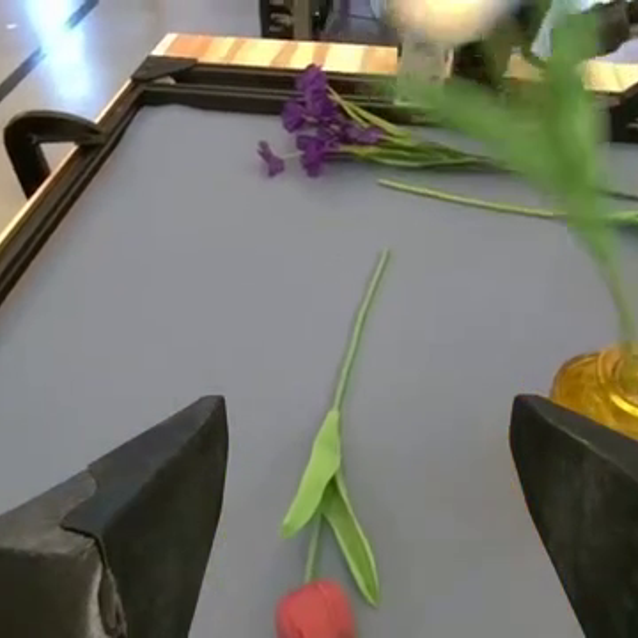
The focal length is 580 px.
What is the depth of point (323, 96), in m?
0.554
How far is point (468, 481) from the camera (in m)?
0.351
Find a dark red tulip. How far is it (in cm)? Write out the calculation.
Location: (316, 606)
Opposite edges: (277, 608), (351, 608)
Size in the image = 351 − 277 = 74 px
Actual size ≈ 3.6 cm
Depth = focal length × actual size ÷ size in the image = 580 × 3.6 ÷ 74 = 28.2 cm
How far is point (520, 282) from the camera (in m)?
0.463
